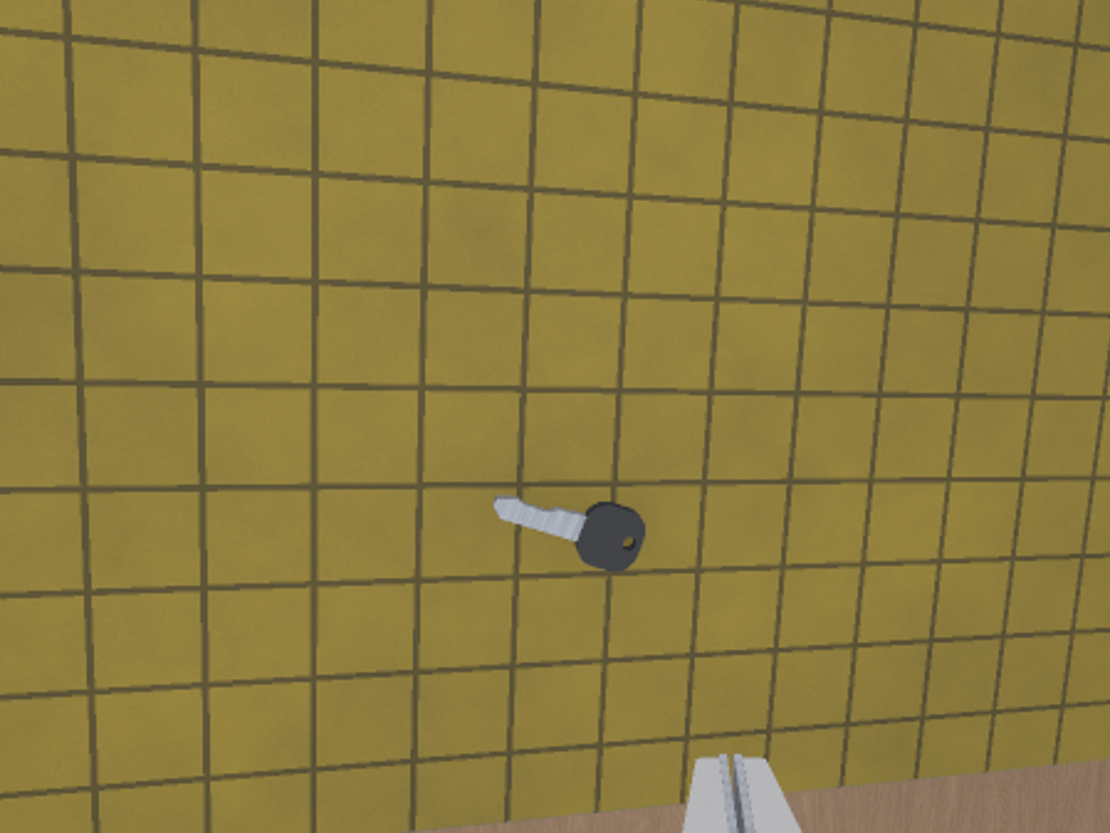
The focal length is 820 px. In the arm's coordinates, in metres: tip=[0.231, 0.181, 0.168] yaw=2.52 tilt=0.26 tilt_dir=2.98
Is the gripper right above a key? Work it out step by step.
Key: pixel (587, 530)
Going straight down, the gripper lands at: (601, 532)
Offset right in the image: about -0.005 m
Offset up in the image: about 0.002 m
Image right, in the arm's axes = (cos(yaw), sin(yaw)) = (cos(2.52), sin(2.52)) = (-0.813, 0.582)
Image up, in the arm's axes = (-sin(yaw), cos(yaw)) = (-0.582, -0.813)
Move = offset right * image right + offset up * image up = -0.005 * (-0.813, 0.582) + 0.002 * (-0.582, -0.813) = (0.003, -0.005) m
Target = tip + move = (0.231, 0.181) + (0.003, -0.005) = (0.234, 0.176) m
Distance to move = sqrt(0.003^2 + (-0.005)^2) = 0.006 m
Lined up (within 0.02 m)? 0.006 < 0.02, so yes
